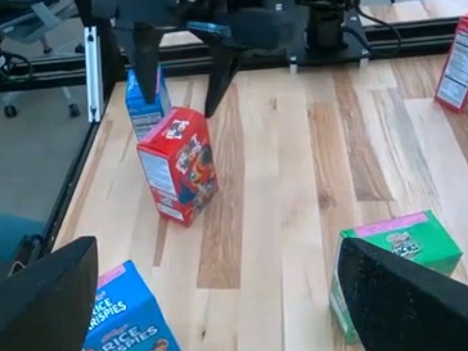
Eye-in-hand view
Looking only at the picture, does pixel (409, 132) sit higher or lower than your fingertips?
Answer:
higher
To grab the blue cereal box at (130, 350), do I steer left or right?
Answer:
left
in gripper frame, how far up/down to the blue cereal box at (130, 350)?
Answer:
19.0 cm down
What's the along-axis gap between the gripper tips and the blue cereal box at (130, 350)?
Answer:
around 17.6 cm
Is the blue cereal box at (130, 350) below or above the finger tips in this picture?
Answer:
below
